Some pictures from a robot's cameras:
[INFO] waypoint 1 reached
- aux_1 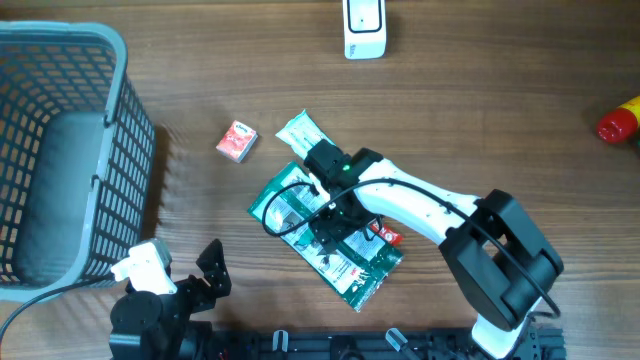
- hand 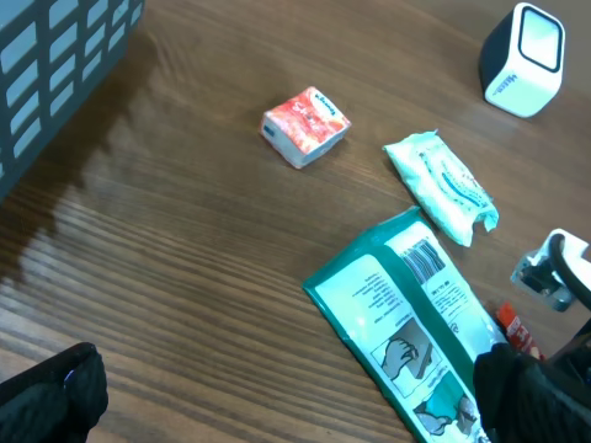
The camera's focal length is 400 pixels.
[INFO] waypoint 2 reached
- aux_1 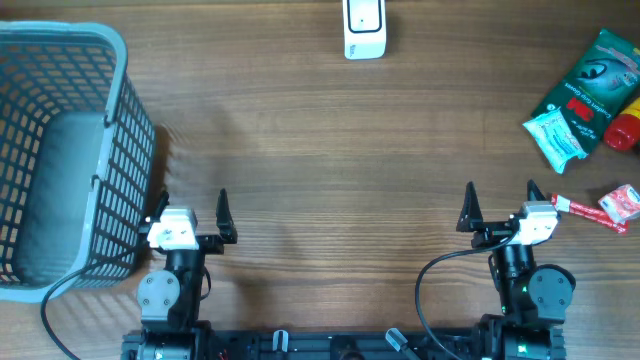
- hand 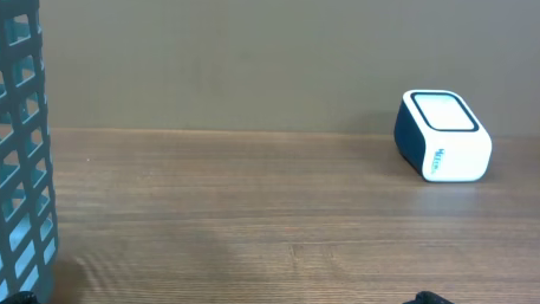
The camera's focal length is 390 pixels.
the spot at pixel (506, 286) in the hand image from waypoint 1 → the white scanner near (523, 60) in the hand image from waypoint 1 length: 30.7cm
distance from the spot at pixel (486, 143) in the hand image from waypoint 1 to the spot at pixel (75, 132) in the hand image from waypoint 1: 45.3cm
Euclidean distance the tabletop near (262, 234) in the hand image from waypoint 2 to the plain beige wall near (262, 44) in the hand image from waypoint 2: 30.5cm
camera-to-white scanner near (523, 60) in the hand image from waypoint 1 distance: 50.9cm
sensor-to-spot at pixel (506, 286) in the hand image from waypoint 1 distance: 39.1cm
